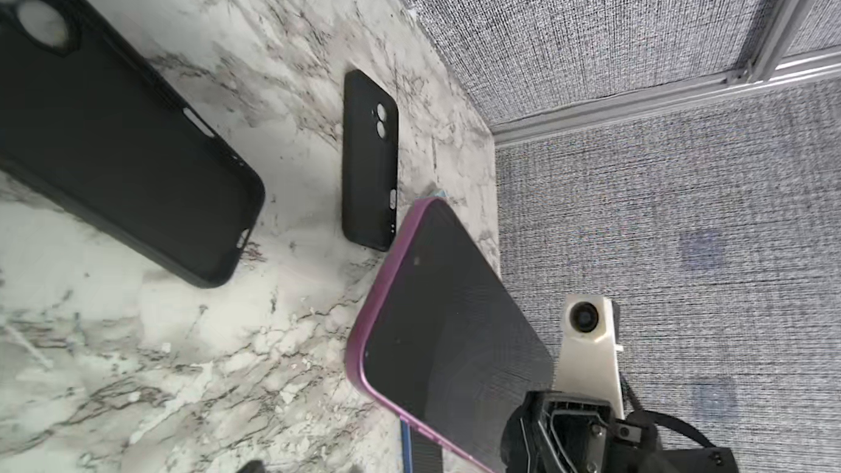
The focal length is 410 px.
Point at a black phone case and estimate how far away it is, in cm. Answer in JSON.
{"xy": [70, 114], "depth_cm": 17.4}
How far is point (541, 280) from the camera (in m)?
0.806
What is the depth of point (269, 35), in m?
0.287
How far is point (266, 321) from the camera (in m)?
0.260
